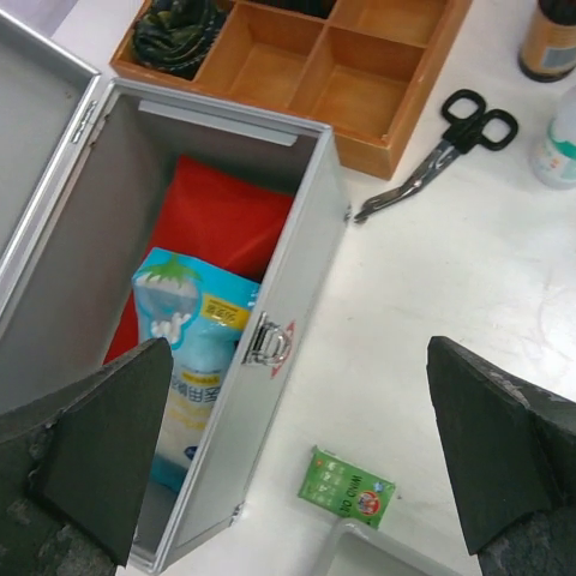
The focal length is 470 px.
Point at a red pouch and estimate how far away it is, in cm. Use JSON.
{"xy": [217, 219], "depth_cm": 33.7}
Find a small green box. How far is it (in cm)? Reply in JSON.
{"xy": [337, 486], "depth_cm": 30.9}
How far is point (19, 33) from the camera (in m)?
0.28
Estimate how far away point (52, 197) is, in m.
0.29
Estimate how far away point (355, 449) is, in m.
0.33
